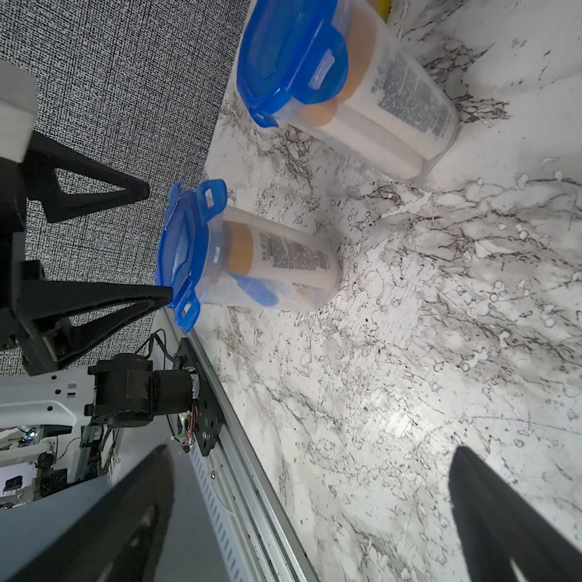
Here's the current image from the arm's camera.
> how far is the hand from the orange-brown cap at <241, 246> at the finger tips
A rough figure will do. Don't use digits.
seven inches
